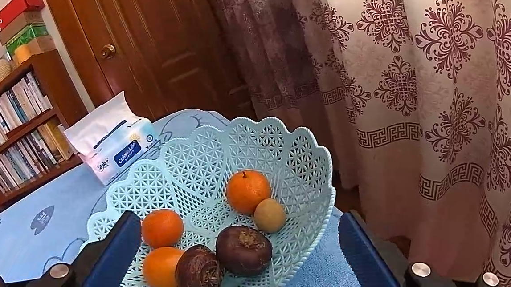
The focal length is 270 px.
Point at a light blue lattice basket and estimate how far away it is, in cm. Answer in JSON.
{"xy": [187, 179], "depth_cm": 29.3}
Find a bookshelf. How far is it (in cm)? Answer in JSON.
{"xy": [29, 160], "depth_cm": 116.7}
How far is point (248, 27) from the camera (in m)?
0.888
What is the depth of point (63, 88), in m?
1.125
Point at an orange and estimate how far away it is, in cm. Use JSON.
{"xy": [246, 189], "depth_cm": 22.9}
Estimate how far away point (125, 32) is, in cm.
118.1
